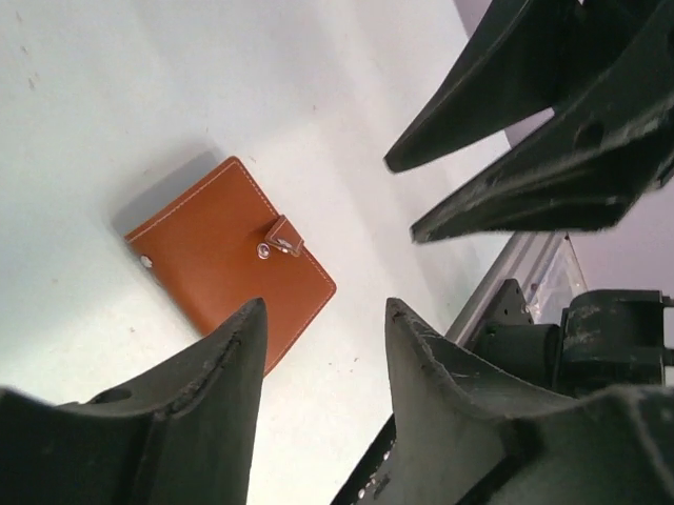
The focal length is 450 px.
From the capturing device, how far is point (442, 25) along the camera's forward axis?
0.49 metres

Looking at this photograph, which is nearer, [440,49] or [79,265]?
[79,265]

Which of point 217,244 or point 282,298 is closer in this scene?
point 217,244

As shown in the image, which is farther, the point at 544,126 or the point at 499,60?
the point at 499,60

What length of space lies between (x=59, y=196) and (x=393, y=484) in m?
0.28

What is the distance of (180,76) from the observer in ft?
0.84

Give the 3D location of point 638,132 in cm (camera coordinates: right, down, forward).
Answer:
(8.6, -3.4, 12.9)

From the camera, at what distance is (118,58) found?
233 mm

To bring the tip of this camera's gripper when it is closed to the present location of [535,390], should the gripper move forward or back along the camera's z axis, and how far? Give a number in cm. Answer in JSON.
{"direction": "back", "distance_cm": 7.5}

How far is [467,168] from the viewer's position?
18.99 inches

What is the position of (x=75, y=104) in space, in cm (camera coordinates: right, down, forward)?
(-12.6, -7.1, 21.4)

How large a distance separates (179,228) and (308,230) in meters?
0.10

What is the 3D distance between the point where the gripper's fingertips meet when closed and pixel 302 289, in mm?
121

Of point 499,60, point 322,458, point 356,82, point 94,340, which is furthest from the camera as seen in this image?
point 356,82

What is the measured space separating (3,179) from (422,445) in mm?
201

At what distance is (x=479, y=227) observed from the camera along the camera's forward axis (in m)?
0.19

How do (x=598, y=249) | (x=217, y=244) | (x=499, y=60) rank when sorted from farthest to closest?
1. (x=598, y=249)
2. (x=217, y=244)
3. (x=499, y=60)

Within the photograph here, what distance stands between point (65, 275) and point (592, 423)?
21.7 cm

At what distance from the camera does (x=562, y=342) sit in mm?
370

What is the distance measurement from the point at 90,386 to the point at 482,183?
189 mm

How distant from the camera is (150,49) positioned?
24.7 cm

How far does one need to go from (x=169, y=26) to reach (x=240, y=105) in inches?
2.29

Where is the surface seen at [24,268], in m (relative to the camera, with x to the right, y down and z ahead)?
(-0.134, 0.007, 0.190)

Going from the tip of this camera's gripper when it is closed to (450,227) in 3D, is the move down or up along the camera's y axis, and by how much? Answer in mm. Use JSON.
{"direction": "up", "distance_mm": 28}

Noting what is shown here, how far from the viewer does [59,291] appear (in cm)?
19.8

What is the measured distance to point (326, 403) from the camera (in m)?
0.30

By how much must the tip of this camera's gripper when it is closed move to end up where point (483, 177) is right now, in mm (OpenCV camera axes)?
(58, -46, 18)
